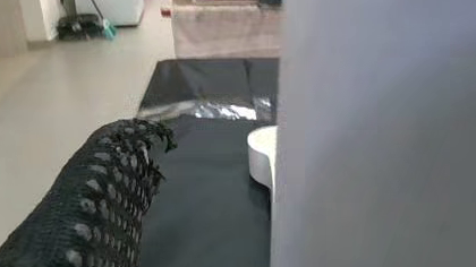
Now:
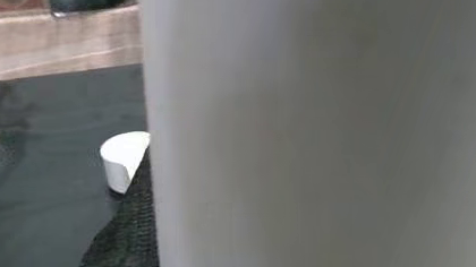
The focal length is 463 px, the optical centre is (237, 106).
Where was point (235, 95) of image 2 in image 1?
out of view
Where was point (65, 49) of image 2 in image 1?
[264, 39]
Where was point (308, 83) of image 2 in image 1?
out of view
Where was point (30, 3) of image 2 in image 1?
out of view
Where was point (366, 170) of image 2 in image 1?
out of view
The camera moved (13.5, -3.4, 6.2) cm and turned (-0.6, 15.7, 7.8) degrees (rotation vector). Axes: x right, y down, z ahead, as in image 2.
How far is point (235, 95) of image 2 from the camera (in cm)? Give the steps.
Same point in image 1: out of view, so can't triangulate
Estimated depth ≈ 5.3 cm
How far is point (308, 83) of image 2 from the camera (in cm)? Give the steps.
Same point in image 1: out of view, so can't triangulate
Estimated depth ≈ 5.0 cm
